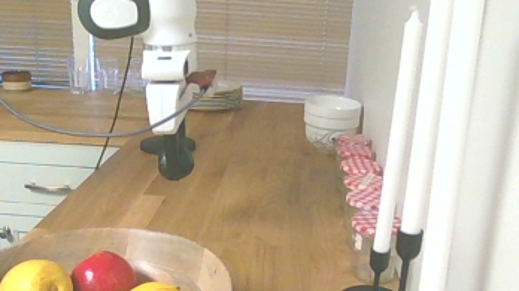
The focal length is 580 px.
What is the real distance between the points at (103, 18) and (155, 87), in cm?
12.5
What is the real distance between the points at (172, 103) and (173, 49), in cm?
8.9
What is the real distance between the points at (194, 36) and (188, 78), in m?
0.067
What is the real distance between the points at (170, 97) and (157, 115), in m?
0.034
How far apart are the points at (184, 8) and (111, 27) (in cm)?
11.1
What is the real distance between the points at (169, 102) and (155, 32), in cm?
11.3
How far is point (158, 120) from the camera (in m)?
0.867
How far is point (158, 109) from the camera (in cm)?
86.3
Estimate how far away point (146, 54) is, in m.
0.893
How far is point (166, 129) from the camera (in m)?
0.871
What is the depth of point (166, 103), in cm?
86.0
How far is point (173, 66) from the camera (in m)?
0.860
